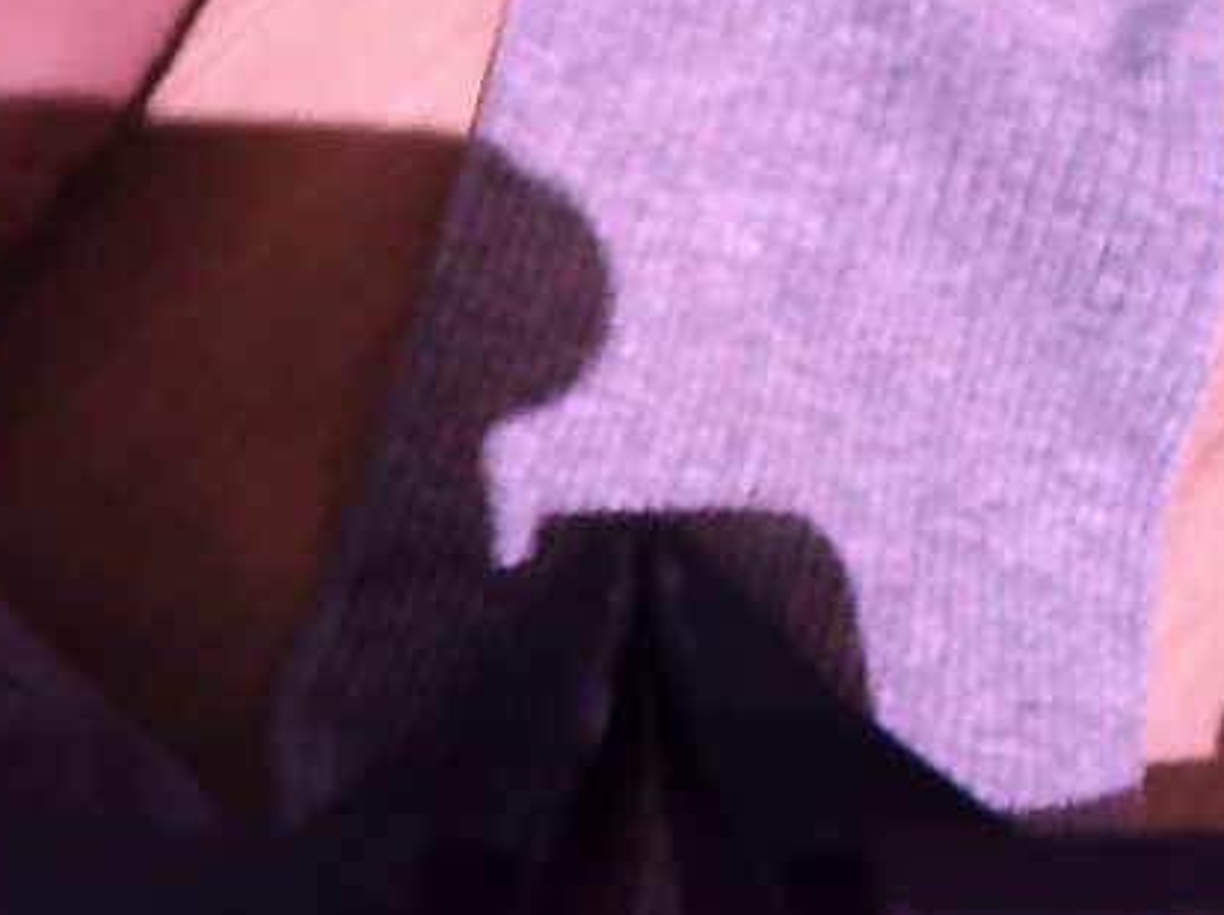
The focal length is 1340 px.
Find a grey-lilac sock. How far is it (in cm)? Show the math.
Location: (863, 54)
Opposite edges: (476, 154), (1219, 277)
Size in pixels = √((1219 - 476)² + (277 - 154)²) = 753 px
Real size ≈ 7.9 cm
Depth = focal length × real size / size in pixels = 1340 × 7.9 / 753 = 14.1 cm
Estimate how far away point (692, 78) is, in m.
0.14
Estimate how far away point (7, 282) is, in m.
0.13
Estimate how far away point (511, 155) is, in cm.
13.9
